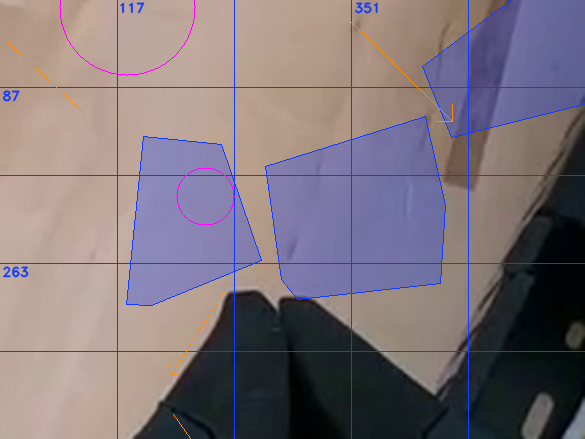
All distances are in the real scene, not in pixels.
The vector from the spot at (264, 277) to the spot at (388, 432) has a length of 170 millimetres.
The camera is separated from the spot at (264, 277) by 242 millimetres.
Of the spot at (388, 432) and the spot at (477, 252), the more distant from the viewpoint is the spot at (477, 252).
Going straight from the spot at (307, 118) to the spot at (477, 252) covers 62 millimetres.
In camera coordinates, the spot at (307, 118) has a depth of 262 millimetres.
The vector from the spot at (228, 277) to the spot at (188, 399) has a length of 165 millimetres.
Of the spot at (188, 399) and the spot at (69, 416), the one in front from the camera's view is the spot at (188, 399).
